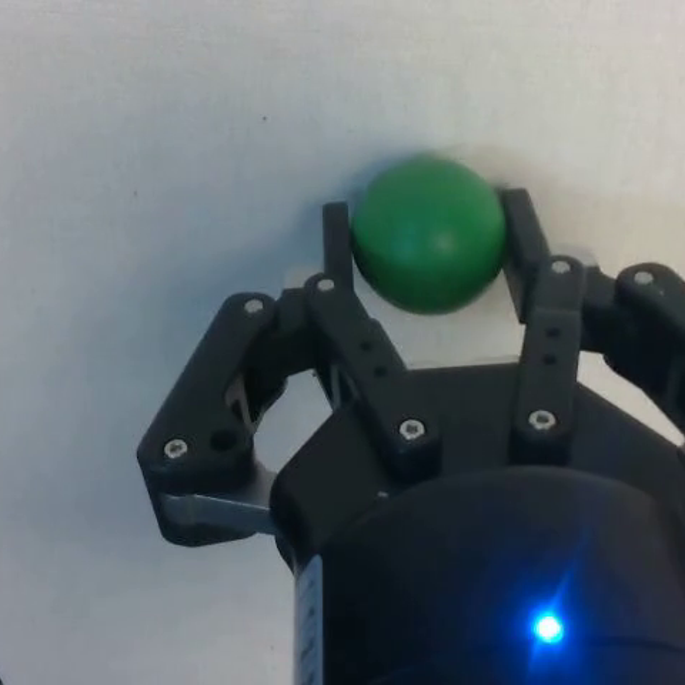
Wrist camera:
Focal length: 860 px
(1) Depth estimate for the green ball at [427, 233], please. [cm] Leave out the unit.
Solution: 23.4
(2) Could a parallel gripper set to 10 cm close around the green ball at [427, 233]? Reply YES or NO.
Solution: YES
